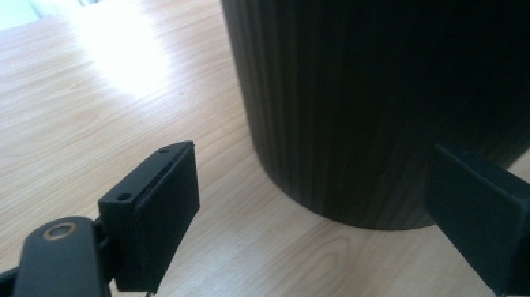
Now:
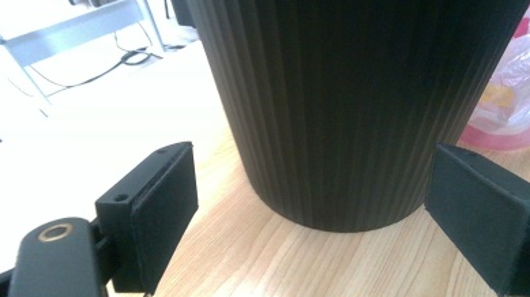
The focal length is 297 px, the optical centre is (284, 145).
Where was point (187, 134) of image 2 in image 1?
hidden
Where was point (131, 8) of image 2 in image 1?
out of view
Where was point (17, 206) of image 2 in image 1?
[108, 45]
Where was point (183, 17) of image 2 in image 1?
out of view
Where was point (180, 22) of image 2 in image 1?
out of view
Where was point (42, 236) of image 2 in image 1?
on the gripper
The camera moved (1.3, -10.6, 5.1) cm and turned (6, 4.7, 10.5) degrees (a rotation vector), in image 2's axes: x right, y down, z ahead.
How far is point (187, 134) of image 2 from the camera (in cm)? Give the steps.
Same point in image 1: hidden, so can't triangulate
Depth by eye ≈ 36.5 cm
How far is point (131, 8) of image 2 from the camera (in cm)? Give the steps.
Same point in image 1: out of view, so can't triangulate
Depth by eye ≈ 175.8 cm
